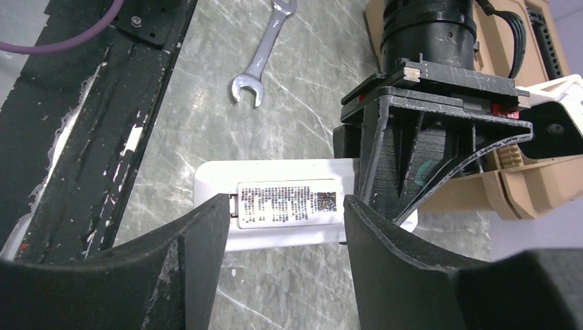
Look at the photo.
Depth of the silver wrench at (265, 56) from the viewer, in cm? about 44.3 centimetres
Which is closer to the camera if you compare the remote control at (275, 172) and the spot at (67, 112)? the remote control at (275, 172)
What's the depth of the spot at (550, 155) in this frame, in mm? about 204 millimetres
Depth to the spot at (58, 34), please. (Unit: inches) about 12.3 inches
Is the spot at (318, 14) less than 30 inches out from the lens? yes
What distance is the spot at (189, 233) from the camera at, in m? about 0.095 metres
